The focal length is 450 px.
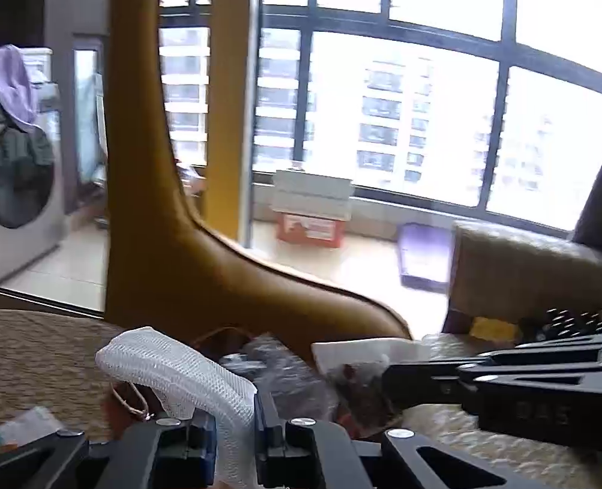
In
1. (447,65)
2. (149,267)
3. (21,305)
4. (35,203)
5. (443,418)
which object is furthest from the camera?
(447,65)

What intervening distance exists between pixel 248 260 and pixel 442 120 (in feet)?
6.311

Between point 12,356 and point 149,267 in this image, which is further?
point 149,267

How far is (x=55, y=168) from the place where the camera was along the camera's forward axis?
76.21 inches

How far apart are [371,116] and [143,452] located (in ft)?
8.253

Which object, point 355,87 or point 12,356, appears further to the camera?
point 355,87

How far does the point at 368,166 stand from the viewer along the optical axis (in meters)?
2.547

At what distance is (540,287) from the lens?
0.720m

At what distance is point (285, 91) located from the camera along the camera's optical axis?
2.433 metres

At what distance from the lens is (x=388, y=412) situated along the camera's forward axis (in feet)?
0.657

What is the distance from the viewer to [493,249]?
28.54 inches

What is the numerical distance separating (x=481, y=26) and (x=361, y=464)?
2620 mm

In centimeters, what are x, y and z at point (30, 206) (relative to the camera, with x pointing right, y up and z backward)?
(-120.9, 20.3, -176.7)

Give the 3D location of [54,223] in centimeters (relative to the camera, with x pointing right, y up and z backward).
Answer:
(-120.1, 12.8, -198.0)

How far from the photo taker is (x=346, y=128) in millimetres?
2484

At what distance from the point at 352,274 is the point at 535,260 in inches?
55.74

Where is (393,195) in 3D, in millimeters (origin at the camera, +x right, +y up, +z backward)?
(538, 285, -2565)

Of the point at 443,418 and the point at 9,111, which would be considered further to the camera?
the point at 9,111

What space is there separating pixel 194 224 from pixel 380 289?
4.326 feet

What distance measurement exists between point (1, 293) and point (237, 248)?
0.991m

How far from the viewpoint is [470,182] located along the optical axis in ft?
8.143

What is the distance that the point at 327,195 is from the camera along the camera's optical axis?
91.18 inches

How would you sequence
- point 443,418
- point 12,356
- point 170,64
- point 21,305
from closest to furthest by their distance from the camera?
point 12,356, point 443,418, point 21,305, point 170,64
